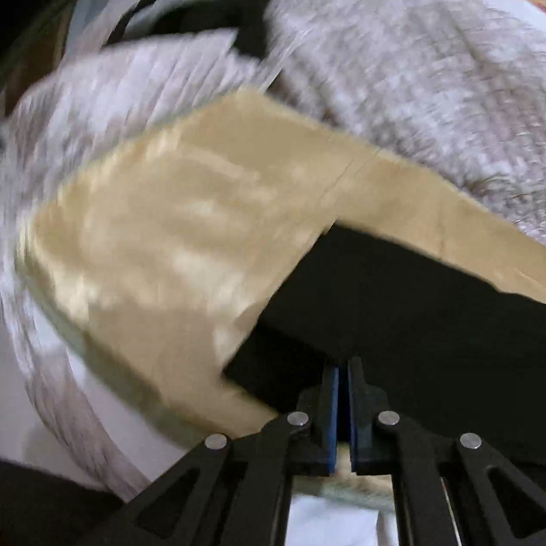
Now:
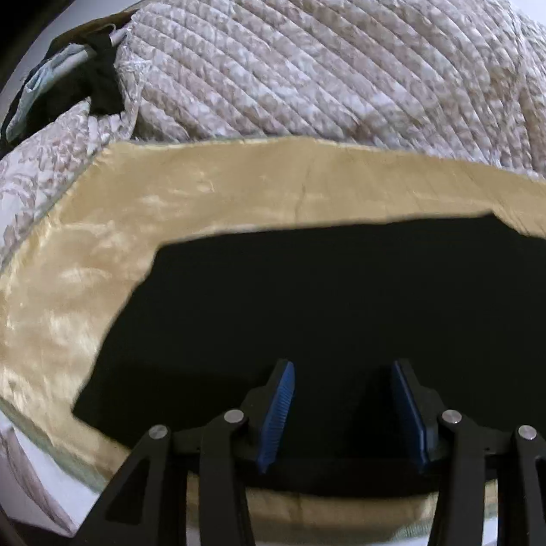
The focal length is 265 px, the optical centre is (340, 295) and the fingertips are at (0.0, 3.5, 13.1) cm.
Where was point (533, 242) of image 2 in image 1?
out of view
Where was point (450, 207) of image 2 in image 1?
[537, 292]
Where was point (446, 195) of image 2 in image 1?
[535, 279]
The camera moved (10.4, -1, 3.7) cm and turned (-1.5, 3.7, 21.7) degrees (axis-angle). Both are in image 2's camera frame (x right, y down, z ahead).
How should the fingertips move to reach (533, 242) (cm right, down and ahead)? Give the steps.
Same point in image 1: out of view, so can't triangulate
Depth ≈ 22.4 cm
Right of the camera ≈ 20.7 cm
Down from the camera ≈ -5.6 cm
From the fingertips = (right, down, depth) - fingertips = (20.7, -5.6, 22.4) - (0.0, 3.5, 13.1) = (20.7, -9.1, 9.3) cm
Between the fingers? no
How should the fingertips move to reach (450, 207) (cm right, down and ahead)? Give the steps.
Same point in image 1: (537, 292)
Lens distortion: too large to triangulate
Depth ≈ 26.7 cm
Right of the camera ≈ 12.4 cm
Down from the camera ≈ -9.7 cm
From the fingertips = (right, down, depth) - fingertips = (12.4, -9.7, 26.7) - (0.0, 3.5, 13.1) = (12.4, -13.2, 13.6) cm
Between the fingers? no
